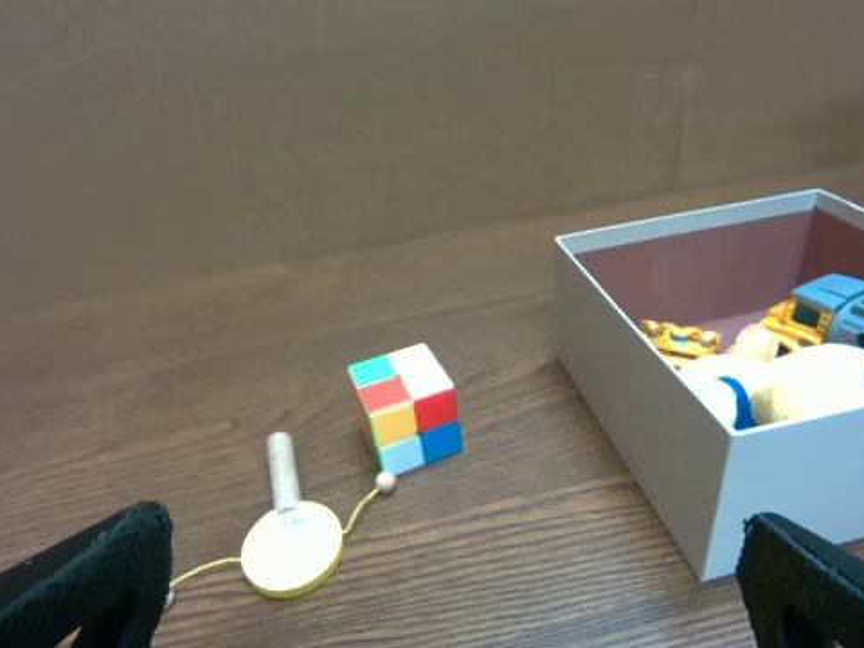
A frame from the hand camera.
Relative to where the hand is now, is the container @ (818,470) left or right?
Right

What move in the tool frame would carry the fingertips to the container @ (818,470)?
14.7 cm to the right / 8.4 cm down / 11.6 cm forward

